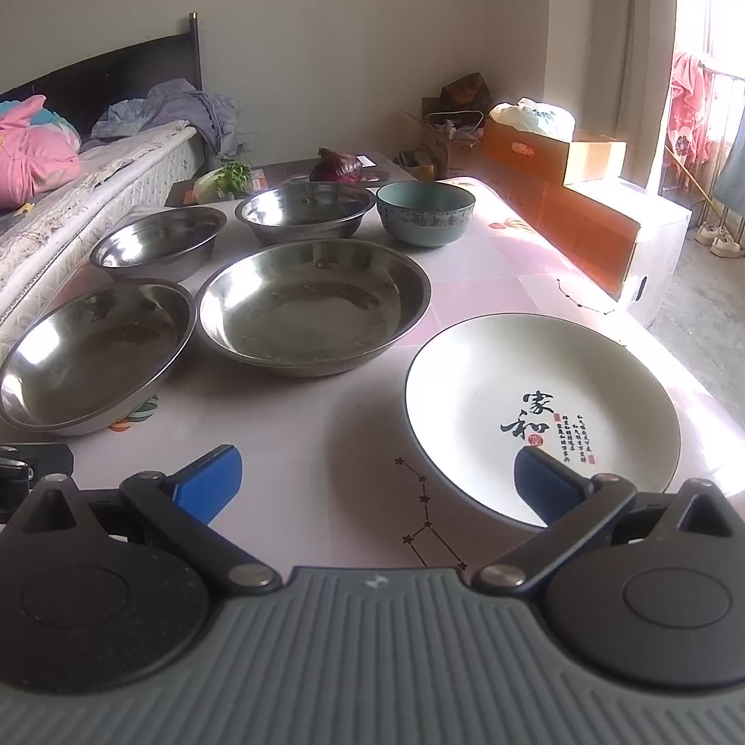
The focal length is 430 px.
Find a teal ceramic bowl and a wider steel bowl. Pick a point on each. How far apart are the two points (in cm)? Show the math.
Teal ceramic bowl: at (422, 213), depth ≈ 42.5 cm
Wider steel bowl: at (301, 210), depth ≈ 53.1 cm
Difference across the image ≈ 14.9 cm
Depth difference = 53.1 − 42.5 = 10.6 cm
Straight-line distance = √(difference across the image² + depth difference²) = √(14.9² + 10.6²) = 18.3 cm
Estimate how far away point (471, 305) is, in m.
0.39
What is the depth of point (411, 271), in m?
0.37
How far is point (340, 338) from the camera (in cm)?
34.6
